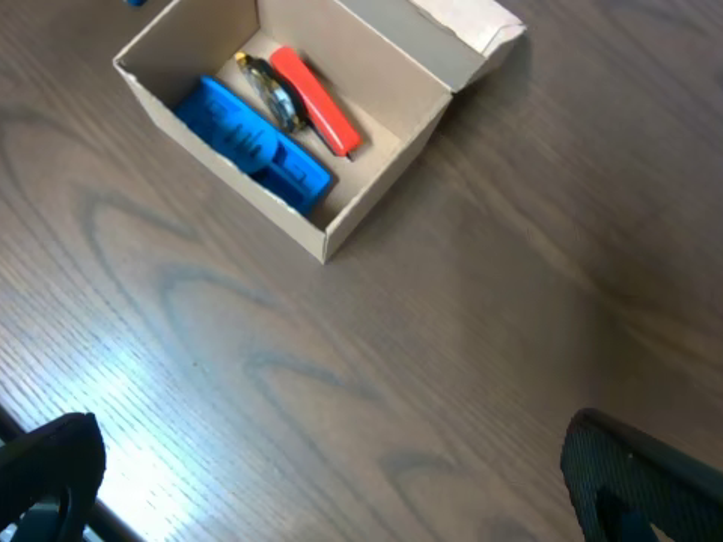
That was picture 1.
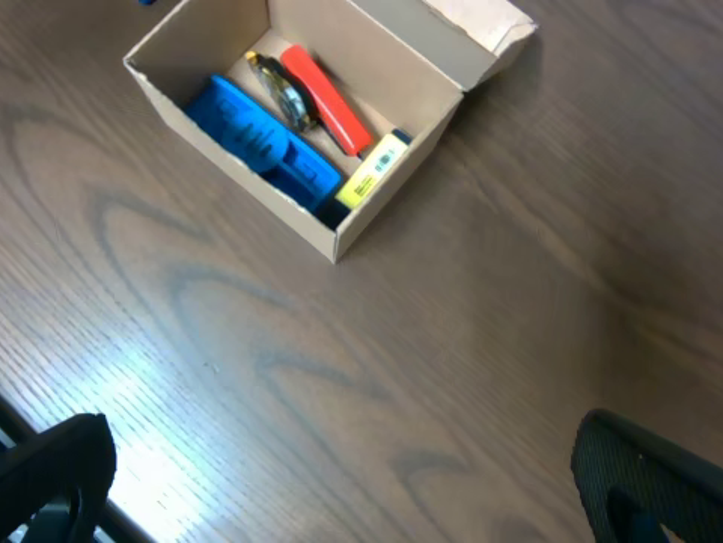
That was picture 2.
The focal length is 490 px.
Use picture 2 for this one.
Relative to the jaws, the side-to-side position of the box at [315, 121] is 2.2 cm to the left.
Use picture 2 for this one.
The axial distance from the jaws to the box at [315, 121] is 35.4 cm.
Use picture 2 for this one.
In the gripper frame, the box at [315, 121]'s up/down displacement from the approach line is 1.3 cm up.
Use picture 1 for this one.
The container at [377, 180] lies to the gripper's right.
